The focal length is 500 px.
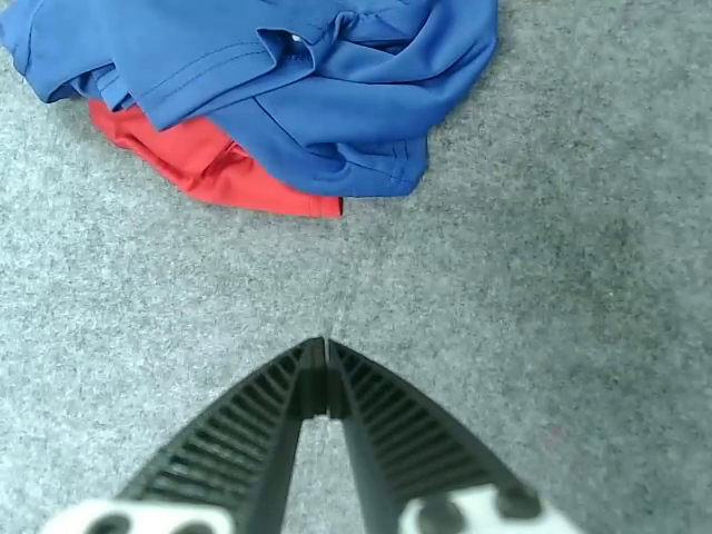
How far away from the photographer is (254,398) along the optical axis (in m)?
0.110

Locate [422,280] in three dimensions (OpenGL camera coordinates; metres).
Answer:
(0.038, -0.007, -0.274)

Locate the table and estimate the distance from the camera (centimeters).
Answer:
(556, 335), 26.6 centimeters

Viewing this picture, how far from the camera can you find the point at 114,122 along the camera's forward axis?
28.3 centimetres

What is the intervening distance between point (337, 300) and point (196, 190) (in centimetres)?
10.1

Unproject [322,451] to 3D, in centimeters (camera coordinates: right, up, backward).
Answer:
(-1.7, -9.9, -27.1)

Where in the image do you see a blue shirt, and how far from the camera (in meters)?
[335,78], 0.235 meters

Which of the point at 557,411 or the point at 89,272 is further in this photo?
the point at 89,272

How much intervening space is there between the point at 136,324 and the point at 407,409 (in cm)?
22.6

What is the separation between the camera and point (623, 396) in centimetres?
26.0

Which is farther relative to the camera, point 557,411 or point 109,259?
point 109,259

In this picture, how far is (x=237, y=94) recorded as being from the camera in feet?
0.746

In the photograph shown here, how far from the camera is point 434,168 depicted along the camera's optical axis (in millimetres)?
279

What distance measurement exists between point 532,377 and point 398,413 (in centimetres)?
18.4

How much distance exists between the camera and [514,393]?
0.265m

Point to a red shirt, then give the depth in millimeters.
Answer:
(224,167), 276 millimeters

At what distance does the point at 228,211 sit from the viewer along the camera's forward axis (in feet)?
0.941

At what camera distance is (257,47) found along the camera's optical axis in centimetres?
22.1

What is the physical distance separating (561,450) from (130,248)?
0.853 ft
